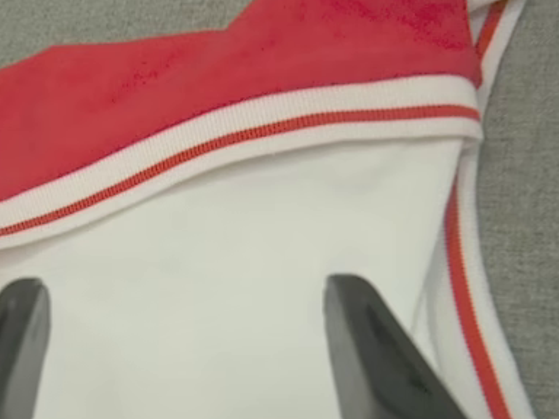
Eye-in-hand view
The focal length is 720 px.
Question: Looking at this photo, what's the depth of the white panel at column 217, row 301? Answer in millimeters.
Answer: I'd estimate 188 millimeters.

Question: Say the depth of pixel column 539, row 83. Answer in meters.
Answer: Close to 0.185 meters.

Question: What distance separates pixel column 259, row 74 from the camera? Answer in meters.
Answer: Estimated at 0.197 meters.

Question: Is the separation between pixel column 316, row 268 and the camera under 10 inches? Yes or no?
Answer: Yes

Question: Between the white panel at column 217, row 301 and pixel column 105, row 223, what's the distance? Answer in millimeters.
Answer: Around 43 millimeters.

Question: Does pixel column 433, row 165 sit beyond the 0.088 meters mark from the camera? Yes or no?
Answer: Yes

